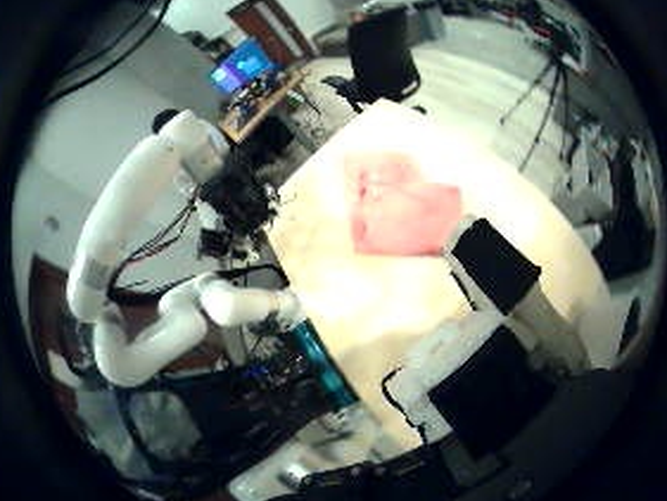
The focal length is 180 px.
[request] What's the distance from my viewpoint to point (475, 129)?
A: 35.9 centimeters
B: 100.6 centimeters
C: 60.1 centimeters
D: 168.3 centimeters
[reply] B
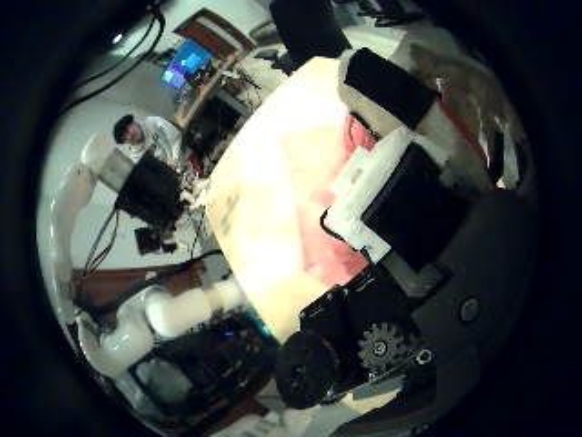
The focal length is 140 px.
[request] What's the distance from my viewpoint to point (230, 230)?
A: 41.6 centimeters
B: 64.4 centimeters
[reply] A
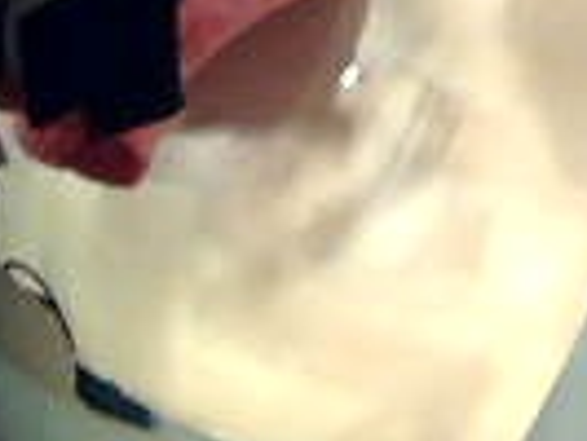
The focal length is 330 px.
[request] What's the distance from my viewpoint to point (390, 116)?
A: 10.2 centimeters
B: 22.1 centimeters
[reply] B
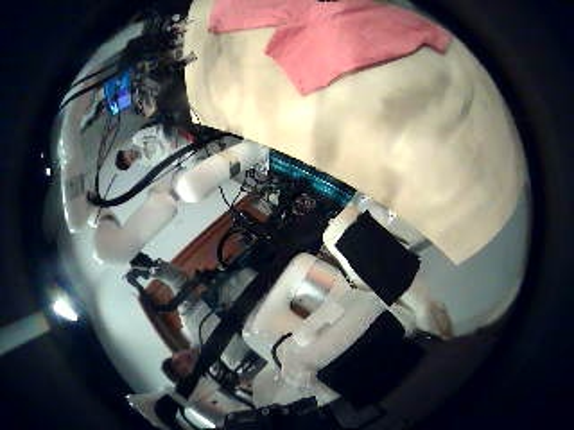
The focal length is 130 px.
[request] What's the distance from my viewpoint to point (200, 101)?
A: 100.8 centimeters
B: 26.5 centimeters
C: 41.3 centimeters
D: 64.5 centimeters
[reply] C
